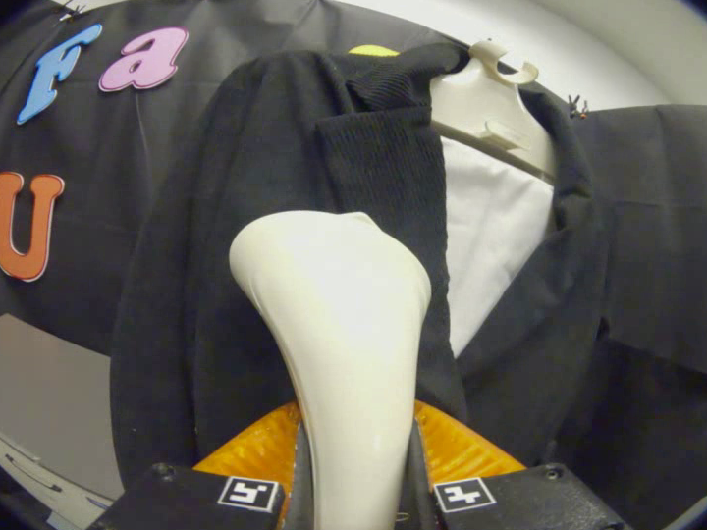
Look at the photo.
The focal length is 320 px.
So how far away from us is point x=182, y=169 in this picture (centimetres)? 18.2
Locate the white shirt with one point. x=495, y=241
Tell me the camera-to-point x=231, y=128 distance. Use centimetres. 17.9
